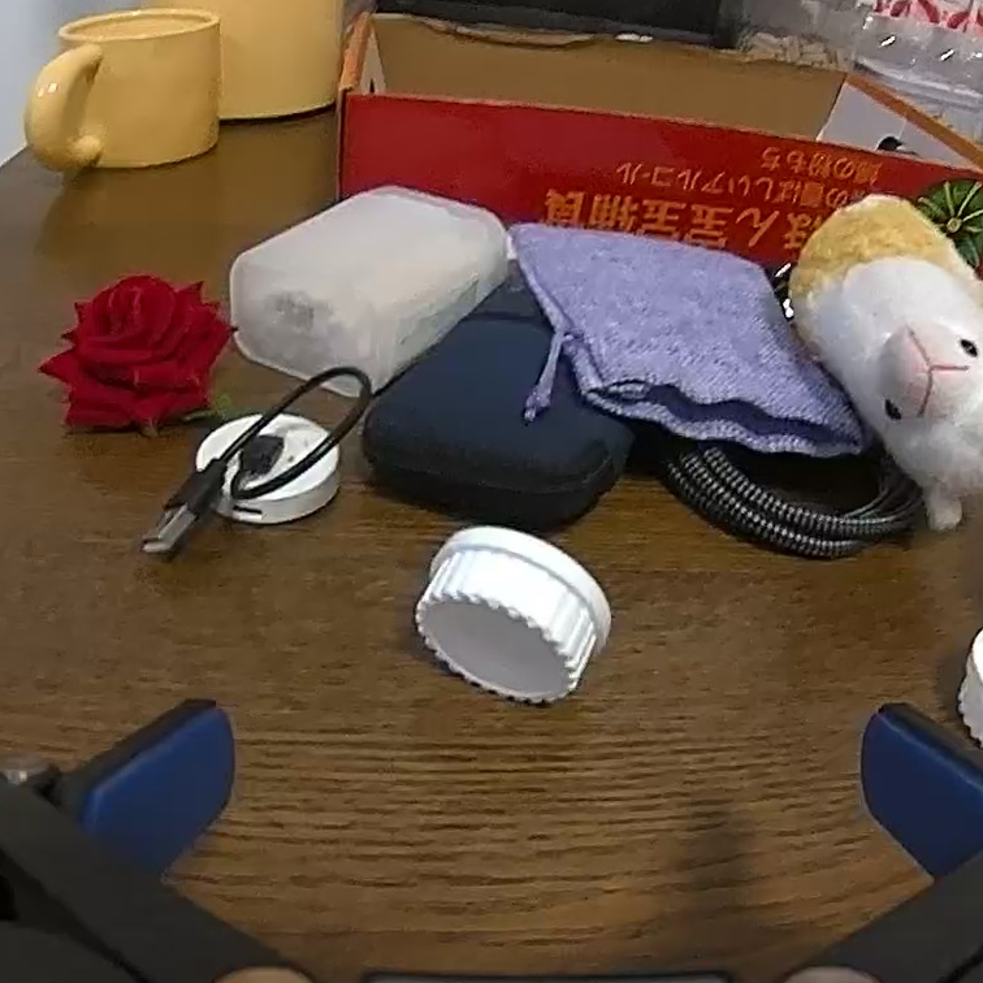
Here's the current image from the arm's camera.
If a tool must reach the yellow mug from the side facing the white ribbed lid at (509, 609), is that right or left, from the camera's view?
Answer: Right
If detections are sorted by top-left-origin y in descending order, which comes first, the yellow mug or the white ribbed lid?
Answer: The white ribbed lid
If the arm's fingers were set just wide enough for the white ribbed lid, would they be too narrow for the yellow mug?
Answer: Yes
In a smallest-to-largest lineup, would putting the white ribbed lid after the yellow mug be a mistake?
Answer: Yes
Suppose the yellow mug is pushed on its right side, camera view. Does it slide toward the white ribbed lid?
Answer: No
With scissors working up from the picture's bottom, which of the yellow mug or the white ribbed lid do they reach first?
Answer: The white ribbed lid
